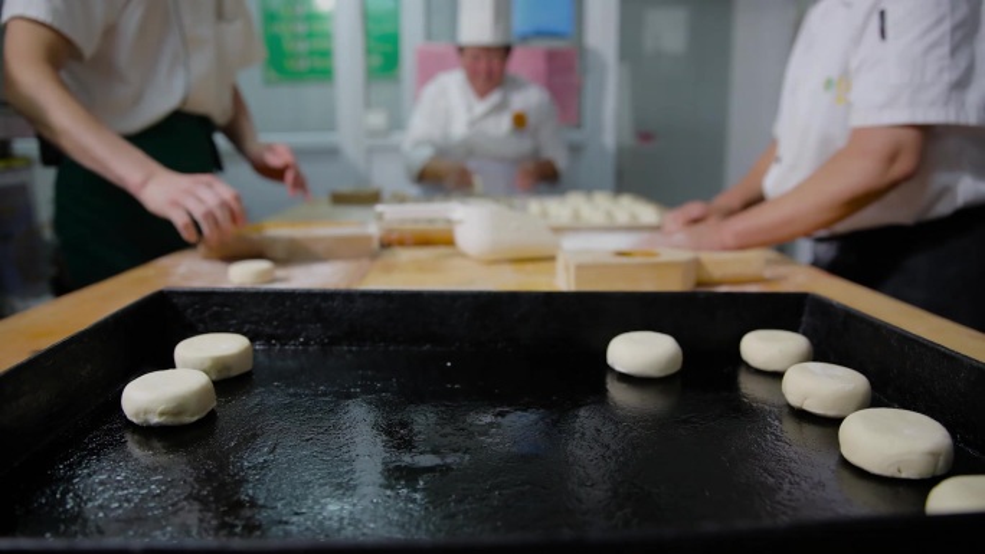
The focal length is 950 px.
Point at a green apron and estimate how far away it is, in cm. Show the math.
Position in the image: (117, 213)
Edge pixels: (56, 278), (208, 120)
Apparent span = √((208 - 56)² + (278 - 120)²) = 219 px
Actual span ≈ 36.3 cm
Distance from the camera = focal length × actual span / apparent span = 950 × 36.3 / 219 = 157.5 cm
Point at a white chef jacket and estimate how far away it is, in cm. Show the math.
Position in the image: (484, 128)
Edge pixels: (408, 124), (562, 134)
Apparent span = √((562 - 408)² + (134 - 124)²) = 154 px
Actual span ≈ 49.8 cm
Distance from the camera = focal length × actual span / apparent span = 950 × 49.8 / 154 = 307.2 cm
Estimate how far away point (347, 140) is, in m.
3.46
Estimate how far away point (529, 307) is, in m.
1.15
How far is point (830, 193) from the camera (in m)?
1.38
